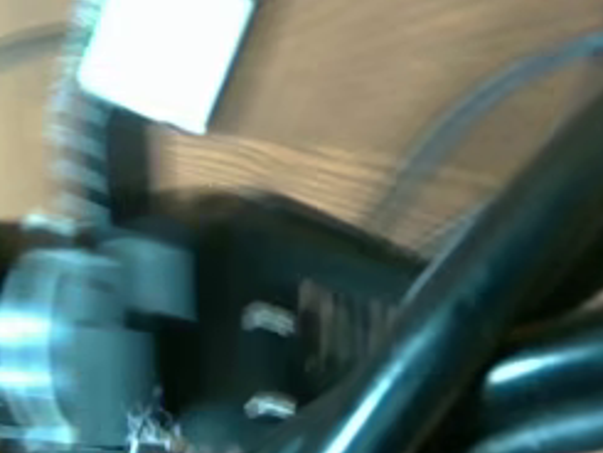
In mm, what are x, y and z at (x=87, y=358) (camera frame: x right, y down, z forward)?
(-49, 30, 181)

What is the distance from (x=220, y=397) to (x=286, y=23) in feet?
1.183

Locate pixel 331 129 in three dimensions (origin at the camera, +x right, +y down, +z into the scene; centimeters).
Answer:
(1.6, -5.9, 48.5)

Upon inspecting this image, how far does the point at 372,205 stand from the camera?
45.8 cm

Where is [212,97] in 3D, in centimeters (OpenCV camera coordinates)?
(-2.2, -3.1, 19.1)

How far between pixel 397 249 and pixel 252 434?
60mm

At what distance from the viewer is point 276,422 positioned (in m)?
0.198

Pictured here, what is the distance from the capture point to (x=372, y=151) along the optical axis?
455mm

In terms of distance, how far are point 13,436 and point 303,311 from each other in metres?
0.079

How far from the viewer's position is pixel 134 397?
18.6 centimetres

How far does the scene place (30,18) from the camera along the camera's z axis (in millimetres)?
915

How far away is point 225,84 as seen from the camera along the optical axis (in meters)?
0.194

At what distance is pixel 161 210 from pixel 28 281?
4.0cm

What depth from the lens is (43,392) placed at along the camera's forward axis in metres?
0.189

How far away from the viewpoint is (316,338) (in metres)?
0.200

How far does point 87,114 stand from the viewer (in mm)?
189

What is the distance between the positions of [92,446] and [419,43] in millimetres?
299
